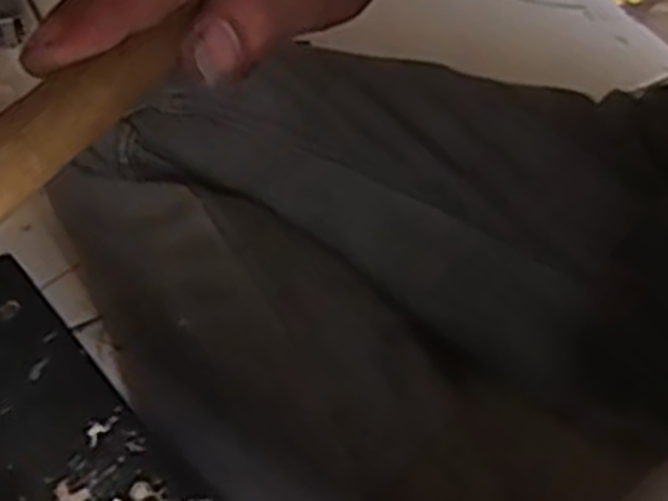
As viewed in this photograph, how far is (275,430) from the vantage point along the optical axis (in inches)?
17.95

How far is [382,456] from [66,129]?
0.276 metres

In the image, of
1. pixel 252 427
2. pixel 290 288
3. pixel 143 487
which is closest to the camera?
pixel 143 487

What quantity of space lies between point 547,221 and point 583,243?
0.020 meters

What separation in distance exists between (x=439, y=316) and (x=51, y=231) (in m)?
0.258

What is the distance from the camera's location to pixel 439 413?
0.469 m

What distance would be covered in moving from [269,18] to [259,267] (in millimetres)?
255

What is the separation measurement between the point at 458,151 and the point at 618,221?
8.4cm

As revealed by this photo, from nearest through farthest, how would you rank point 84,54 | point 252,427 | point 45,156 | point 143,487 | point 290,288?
1. point 45,156
2. point 84,54
3. point 143,487
4. point 252,427
5. point 290,288

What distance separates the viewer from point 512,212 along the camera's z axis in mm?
506

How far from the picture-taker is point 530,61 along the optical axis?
30.44 inches

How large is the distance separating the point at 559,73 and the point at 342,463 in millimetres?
431

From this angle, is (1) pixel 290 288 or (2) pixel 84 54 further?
(1) pixel 290 288

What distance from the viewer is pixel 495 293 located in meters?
0.512

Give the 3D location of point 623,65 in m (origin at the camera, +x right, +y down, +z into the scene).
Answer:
(0.214, -0.139, 0.760)

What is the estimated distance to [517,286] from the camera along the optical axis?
50.8 centimetres

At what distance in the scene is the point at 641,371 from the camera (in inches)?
19.41

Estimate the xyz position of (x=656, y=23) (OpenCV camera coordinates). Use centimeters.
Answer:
(29.3, -20.8, 93.3)

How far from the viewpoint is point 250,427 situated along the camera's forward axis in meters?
0.457

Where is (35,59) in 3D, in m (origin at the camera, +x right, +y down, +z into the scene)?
(-0.065, -0.041, 0.211)

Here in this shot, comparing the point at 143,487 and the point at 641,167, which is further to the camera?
the point at 641,167

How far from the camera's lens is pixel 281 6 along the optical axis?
10.71 inches

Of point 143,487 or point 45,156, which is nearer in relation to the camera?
point 45,156
